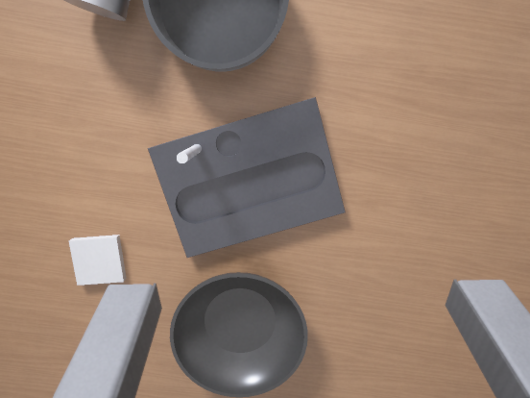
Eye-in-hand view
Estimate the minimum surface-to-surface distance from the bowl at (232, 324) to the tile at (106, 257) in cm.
Approx. 6.3 cm
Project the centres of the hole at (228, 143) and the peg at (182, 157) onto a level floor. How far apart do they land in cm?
Approx. 2.9 cm
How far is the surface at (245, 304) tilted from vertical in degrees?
Approx. 90°
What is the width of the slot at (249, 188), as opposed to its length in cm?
Approx. 3.8 cm
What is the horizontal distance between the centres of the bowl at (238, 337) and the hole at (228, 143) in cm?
Approx. 18.3 cm
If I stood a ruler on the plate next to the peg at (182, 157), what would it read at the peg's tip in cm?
Approx. 7.0 cm
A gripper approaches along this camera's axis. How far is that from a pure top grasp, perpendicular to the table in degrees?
Approx. 14°
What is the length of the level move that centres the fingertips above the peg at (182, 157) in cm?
Approx. 7.0 cm
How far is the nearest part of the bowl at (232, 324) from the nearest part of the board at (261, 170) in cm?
Approx. 2.5 cm
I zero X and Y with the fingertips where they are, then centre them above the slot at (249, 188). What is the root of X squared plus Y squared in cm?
Approx. 2.6 cm
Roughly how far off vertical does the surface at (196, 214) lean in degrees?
Approx. 90°
